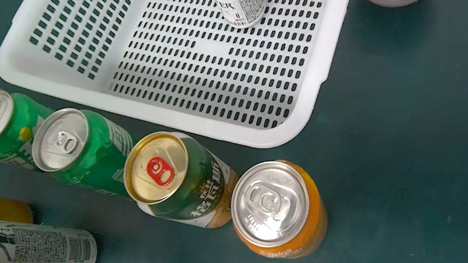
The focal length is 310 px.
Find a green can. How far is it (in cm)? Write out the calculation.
Pixel: (81, 146)
Endpoints: (76, 184), (96, 113)
Span in the image = sqrt((96 - 76)^2 + (184 - 113)^2) = 74 px
True span: about 6.2 cm
Depth = focal length * true span / span in the image = 310 * 6.2 / 74 = 26.0 cm
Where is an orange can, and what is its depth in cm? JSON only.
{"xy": [277, 207], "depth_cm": 20.7}
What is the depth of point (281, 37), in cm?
39.6
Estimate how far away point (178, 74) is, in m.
0.40
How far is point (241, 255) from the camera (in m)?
0.32
